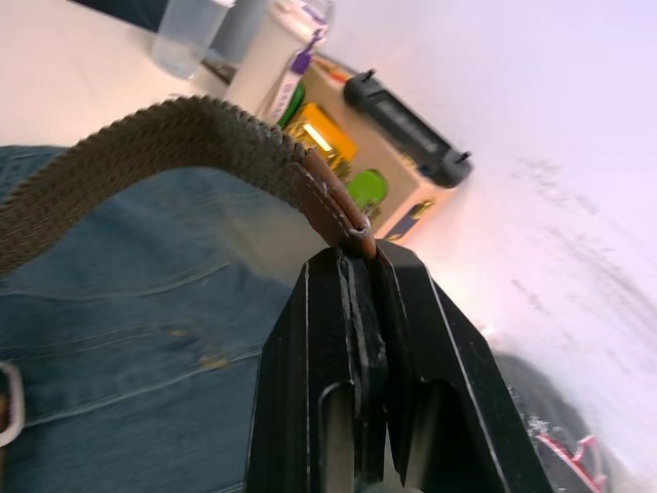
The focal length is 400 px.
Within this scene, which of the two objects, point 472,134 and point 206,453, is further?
point 472,134

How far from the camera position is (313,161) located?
78 mm

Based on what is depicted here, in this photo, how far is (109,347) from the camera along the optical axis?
252 millimetres

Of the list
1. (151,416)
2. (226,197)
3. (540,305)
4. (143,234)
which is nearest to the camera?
(151,416)

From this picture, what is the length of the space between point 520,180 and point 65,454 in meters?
0.56

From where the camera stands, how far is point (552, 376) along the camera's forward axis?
53.2cm

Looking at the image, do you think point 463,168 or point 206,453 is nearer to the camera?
point 206,453

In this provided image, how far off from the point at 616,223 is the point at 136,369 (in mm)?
535

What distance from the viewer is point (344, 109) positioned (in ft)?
1.82

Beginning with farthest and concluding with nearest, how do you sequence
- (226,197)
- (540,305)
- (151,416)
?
(540,305) > (226,197) > (151,416)

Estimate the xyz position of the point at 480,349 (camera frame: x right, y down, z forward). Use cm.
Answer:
(2.4, 1.7, 6.4)

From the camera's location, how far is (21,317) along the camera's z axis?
0.769ft

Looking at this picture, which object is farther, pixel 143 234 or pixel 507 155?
pixel 507 155

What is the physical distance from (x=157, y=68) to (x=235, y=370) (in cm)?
48.7

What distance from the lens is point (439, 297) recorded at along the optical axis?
7.0 cm

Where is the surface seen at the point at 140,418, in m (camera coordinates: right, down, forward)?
(-0.110, 0.102, 0.235)

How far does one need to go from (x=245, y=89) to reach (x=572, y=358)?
0.56 meters

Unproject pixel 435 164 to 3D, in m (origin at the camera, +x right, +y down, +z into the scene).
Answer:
(0.138, -0.102, 0.519)

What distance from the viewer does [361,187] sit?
532 millimetres

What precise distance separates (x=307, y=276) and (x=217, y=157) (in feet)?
0.12

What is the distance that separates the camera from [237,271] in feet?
1.22

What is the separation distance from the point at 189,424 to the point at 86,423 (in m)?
0.06

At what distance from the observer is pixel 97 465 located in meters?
0.21
